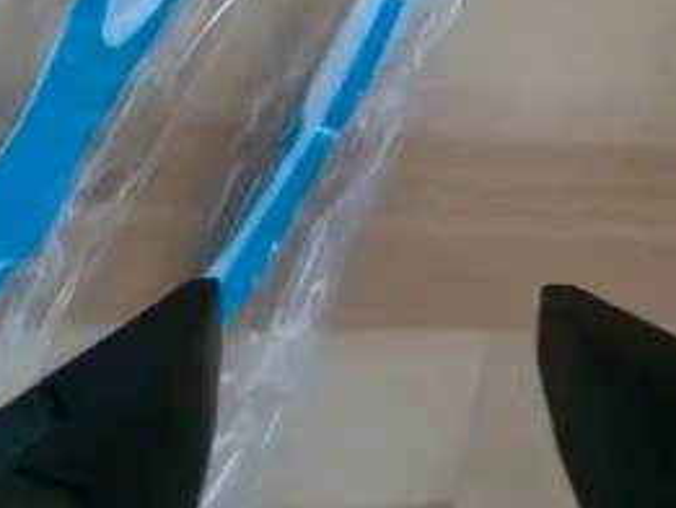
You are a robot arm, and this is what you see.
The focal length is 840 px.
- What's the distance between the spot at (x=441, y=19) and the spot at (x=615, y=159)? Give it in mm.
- around 44 millimetres
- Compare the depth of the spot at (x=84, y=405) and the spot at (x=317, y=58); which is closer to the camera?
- the spot at (x=84, y=405)
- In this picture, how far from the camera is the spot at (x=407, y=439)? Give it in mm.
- around 166 millimetres
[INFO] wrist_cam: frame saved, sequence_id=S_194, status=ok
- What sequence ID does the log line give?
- The sequence ID is S_194.
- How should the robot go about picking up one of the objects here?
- It should close its jaws across the narrow part of the object and grip firmly through the slippery wrapping.
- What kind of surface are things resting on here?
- They are on a light brown surface that looks like wood.
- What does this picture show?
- Two long blue-and-white objects in clear plastic wrapping are seen close up, with the dark jaws of a gripper at the lower corners.
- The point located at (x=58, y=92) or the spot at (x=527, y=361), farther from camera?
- the spot at (x=527, y=361)
